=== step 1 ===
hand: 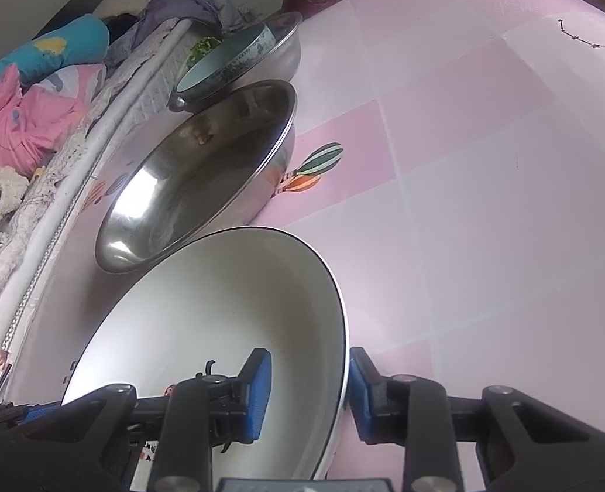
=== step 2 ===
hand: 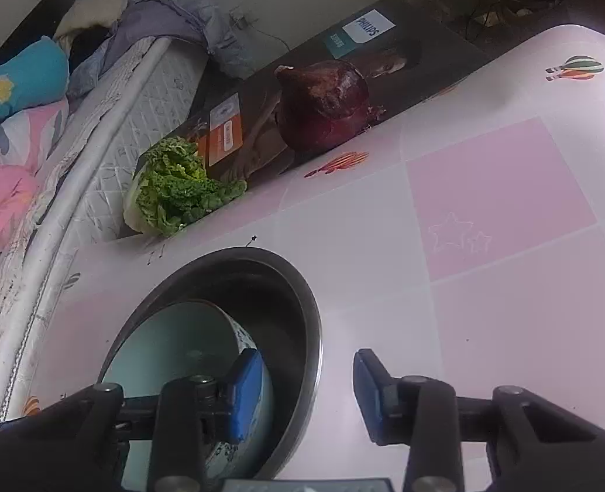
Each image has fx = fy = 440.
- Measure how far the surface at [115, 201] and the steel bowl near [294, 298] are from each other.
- ~71.8 centimetres
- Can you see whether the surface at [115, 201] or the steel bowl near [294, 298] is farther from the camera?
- the surface at [115, 201]
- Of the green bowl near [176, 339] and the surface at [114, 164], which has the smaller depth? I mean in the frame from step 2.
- the green bowl near [176, 339]
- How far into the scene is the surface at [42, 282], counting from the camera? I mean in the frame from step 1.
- ~58.5 centimetres
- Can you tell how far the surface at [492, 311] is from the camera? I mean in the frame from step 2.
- ~19.8 centimetres
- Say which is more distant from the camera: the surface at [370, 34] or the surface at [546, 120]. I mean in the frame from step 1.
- the surface at [370, 34]
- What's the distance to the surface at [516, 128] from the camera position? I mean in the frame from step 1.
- ~20.2 centimetres
